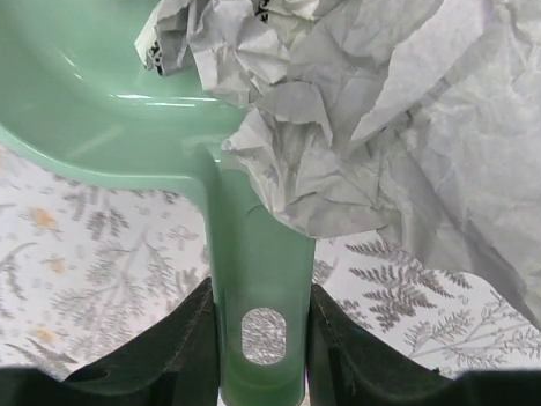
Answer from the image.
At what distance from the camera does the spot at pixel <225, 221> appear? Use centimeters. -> ~11.0 centimeters
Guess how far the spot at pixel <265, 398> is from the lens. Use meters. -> ~0.126 meters
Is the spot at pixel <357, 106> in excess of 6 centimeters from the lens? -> Yes
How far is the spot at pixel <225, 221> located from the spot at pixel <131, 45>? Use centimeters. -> ~5.2 centimeters
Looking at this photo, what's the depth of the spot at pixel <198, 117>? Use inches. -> ~4.9 inches
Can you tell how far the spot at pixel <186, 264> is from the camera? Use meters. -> ~0.326 meters
